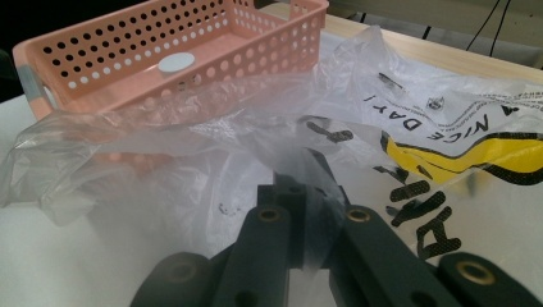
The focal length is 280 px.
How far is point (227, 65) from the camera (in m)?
0.259
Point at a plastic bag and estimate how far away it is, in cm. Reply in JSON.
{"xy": [156, 166], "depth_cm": 26.0}
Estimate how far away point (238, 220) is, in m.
0.215
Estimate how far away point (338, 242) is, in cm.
6.8
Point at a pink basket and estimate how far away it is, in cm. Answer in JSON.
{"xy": [92, 60], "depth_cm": 35.6}
